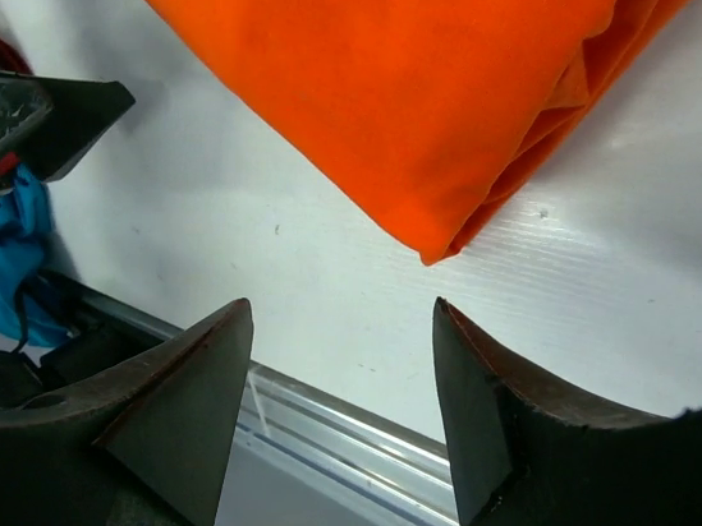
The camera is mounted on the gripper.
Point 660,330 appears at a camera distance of seventeen centimetres.
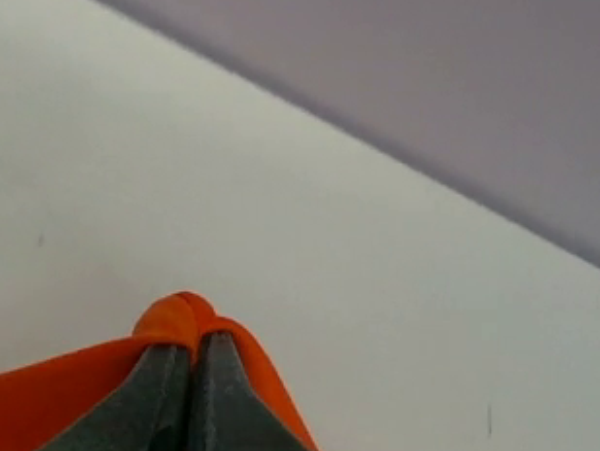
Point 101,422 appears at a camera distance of nine centimetres.
